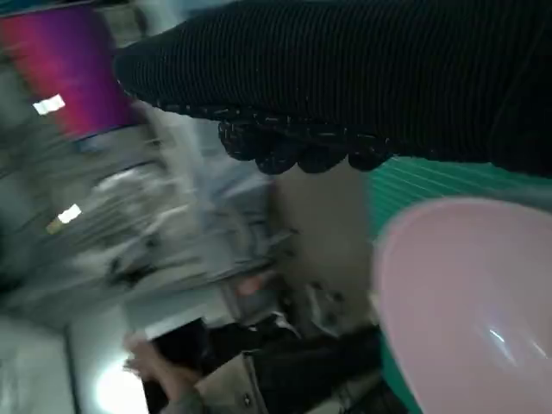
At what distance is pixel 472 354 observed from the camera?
24.2cm

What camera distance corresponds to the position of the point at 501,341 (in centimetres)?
23.2

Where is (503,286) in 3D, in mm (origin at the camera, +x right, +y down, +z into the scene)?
(146, 52, 221)

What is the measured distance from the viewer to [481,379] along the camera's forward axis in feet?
0.774

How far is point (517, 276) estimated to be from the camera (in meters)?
0.209

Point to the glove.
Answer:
[362, 78]

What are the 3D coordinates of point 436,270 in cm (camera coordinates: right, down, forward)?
(11.4, 4.6, 24.4)

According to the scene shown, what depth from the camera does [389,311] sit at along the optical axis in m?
0.266

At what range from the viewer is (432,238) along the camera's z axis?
0.230 m

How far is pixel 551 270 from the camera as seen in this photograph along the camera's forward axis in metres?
0.191

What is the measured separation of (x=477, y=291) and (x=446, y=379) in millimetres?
69

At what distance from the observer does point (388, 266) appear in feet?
0.840

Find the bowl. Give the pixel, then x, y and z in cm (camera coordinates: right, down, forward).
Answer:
(469, 302), at (13.5, 6.7, 24.0)

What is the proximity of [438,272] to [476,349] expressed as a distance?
59 millimetres

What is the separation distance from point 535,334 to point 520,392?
1.55 inches

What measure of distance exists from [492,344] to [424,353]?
0.045 m
